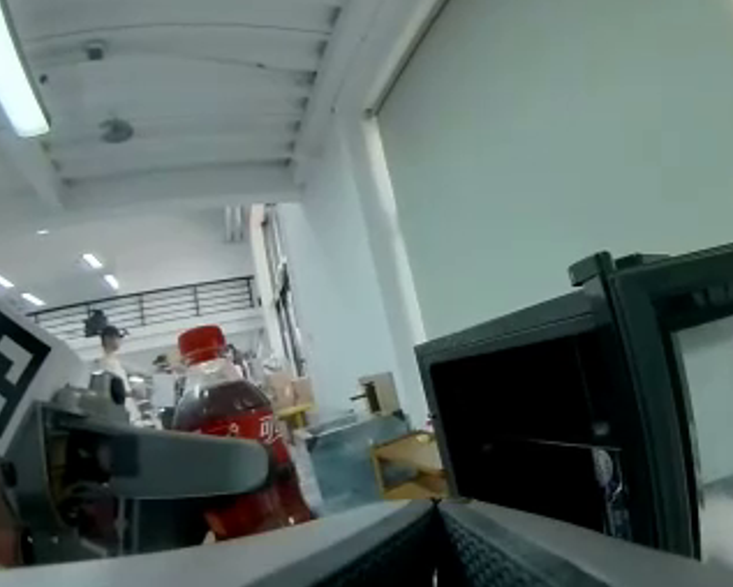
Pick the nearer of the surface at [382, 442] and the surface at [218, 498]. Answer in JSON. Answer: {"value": "surface at [218, 498]"}
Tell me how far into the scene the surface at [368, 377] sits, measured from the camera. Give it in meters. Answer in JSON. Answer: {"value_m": 2.11}
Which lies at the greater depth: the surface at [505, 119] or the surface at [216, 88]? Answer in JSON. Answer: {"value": "surface at [216, 88]"}
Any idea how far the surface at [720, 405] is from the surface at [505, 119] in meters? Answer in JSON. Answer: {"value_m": 1.35}
